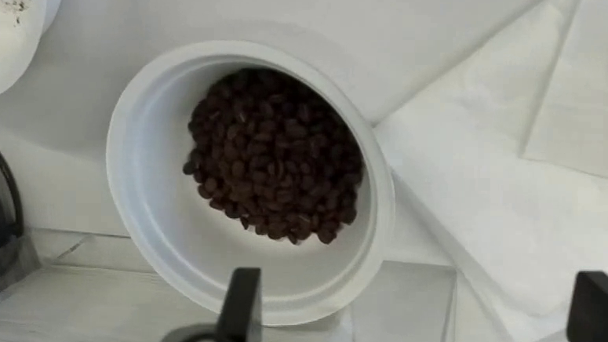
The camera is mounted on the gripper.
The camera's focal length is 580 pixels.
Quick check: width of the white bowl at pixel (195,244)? Roughly 15.4 cm.
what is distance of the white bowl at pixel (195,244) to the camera I'd estimate 34.2 cm.
